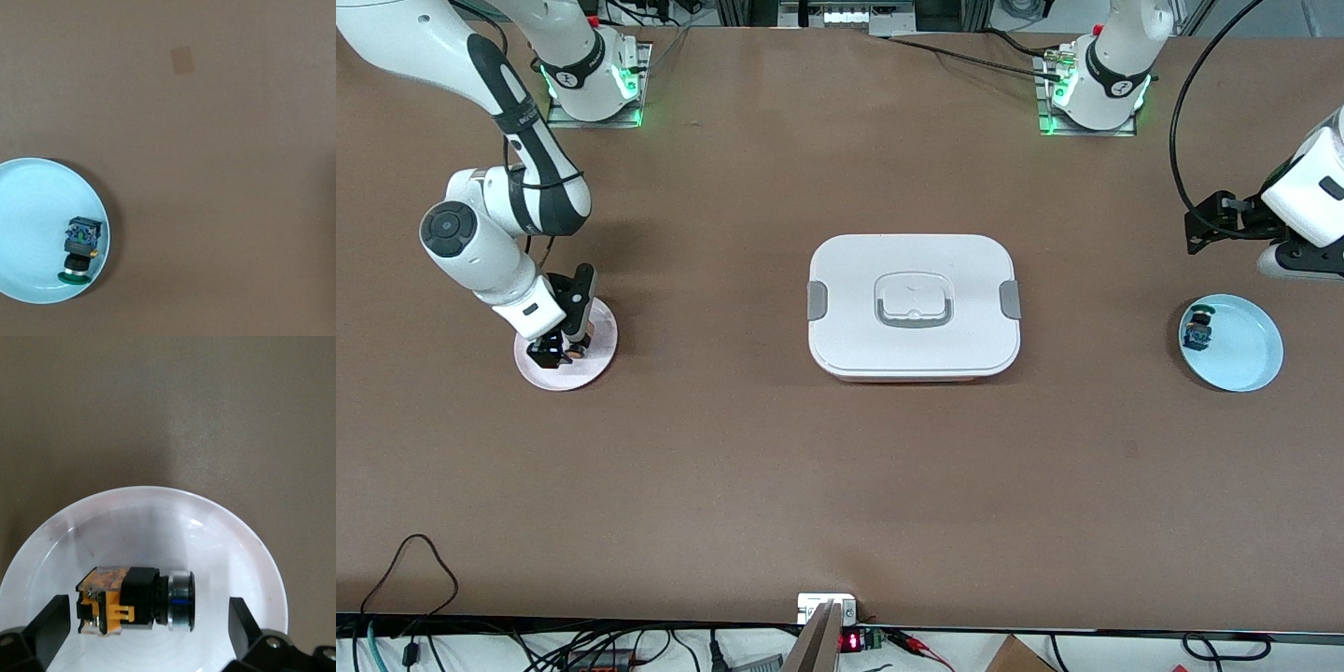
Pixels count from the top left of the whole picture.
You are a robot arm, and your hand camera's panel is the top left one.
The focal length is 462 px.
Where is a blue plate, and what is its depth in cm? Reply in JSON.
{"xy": [10, 234], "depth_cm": 58.4}
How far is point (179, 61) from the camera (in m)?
0.542
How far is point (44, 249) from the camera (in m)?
0.586
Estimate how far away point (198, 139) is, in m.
0.557
